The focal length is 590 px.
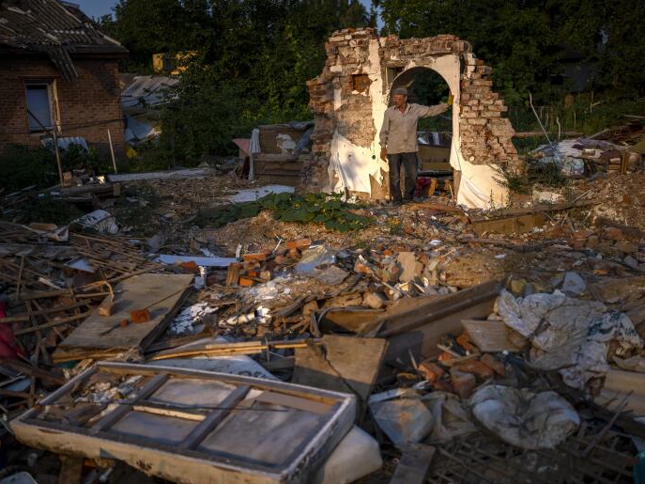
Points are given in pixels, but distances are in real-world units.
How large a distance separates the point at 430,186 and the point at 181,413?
8.43 meters

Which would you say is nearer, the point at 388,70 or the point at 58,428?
the point at 58,428

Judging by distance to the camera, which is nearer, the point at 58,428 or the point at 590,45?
the point at 58,428

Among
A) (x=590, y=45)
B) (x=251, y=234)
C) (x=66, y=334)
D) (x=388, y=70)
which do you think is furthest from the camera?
(x=590, y=45)

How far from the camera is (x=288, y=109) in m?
19.8

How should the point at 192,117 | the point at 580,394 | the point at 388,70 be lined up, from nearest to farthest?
1. the point at 580,394
2. the point at 388,70
3. the point at 192,117

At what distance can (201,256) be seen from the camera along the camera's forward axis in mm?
8162

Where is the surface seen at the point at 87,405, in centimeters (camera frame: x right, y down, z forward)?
(-169, 117, 424)

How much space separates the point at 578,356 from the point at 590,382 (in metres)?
0.24

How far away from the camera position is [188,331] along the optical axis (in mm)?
5907

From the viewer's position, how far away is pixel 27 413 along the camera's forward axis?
4.12 m

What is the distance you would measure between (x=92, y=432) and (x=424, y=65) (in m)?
8.51

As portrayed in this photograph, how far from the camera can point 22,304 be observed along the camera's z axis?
6.09 m

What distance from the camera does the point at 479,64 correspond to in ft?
33.5

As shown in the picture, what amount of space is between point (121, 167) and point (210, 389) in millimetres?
12755

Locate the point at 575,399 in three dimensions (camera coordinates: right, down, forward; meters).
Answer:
(1.90, 1.19, 4.50)

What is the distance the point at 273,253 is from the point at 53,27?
1101 cm

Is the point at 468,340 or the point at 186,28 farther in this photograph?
the point at 186,28

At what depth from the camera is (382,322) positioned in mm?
5116

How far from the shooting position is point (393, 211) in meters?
9.85

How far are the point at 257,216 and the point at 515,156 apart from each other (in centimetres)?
456

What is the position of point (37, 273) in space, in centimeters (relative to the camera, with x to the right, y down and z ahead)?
(-317, 35, 656)

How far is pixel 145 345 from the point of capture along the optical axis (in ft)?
17.7
